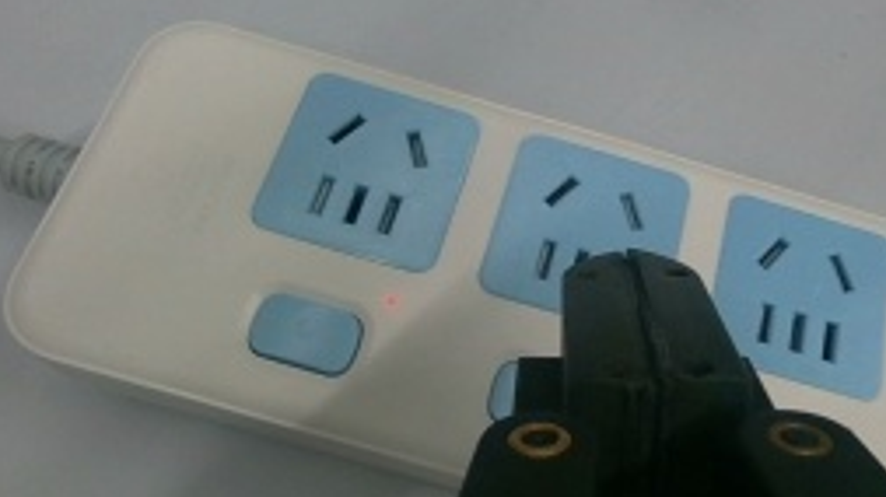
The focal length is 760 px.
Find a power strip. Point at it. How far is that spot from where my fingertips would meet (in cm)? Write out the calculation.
Where the fingertips would meet: at (618, 316), depth: about 11.4 cm
Power strip: at (323, 222), depth: about 13.6 cm
Ahead = object depth - fingertip depth = 13.6 - 11.4 = 2.2 cm
Right of the fingertips: about -5.1 cm
Down from the fingertips: about -1.5 cm
Straight-line distance = sqrt(ahead^2 + right^2 + down^2) = sqrt(2.2^2 + (-5.1)^2 + (-1.5)^2) = 5.8 cm
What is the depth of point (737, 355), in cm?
8.2
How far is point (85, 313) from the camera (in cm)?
12.6
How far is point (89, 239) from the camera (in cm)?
13.0
